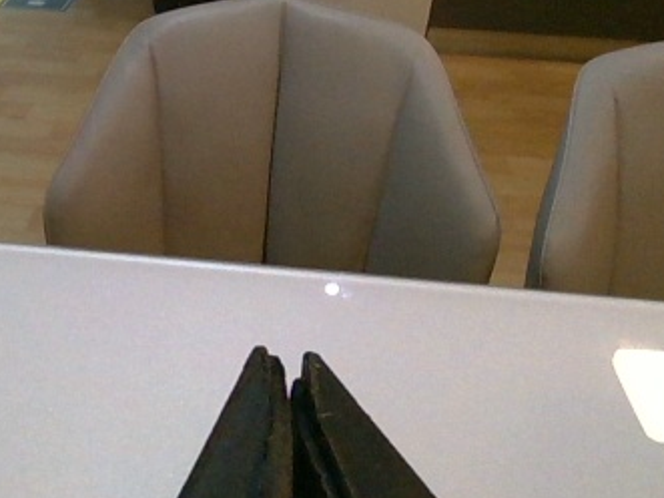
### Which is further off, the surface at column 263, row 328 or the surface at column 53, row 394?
The surface at column 263, row 328

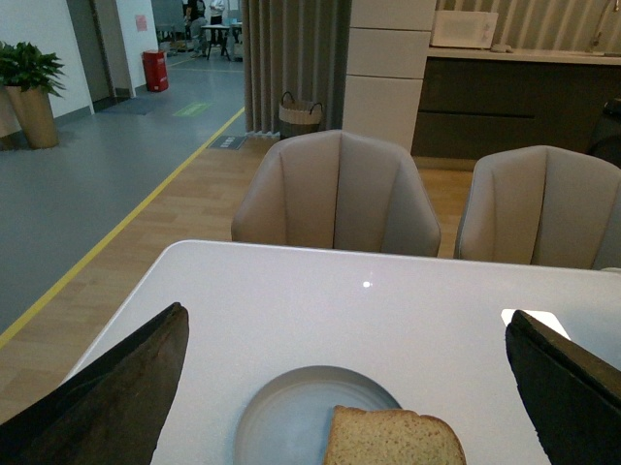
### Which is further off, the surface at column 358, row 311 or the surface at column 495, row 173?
The surface at column 495, row 173

